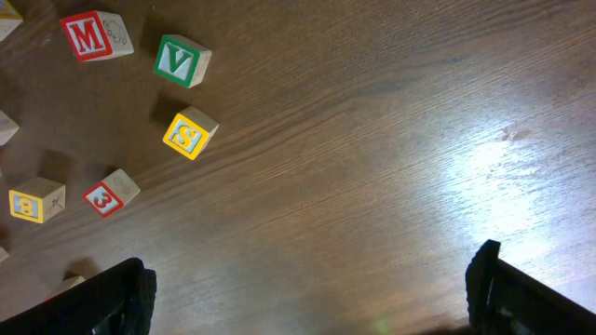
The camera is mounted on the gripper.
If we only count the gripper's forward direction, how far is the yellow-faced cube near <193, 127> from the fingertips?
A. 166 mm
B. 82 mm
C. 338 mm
A
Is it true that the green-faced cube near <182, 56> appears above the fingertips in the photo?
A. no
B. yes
B
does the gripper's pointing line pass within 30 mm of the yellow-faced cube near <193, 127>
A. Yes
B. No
B
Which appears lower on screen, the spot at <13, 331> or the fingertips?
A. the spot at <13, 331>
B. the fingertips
A
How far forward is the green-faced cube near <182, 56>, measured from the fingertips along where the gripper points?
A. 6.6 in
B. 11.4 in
A
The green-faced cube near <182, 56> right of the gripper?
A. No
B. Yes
A
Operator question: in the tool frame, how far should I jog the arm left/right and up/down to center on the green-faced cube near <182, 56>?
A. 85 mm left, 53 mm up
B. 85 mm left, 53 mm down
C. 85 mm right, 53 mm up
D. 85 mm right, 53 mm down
A
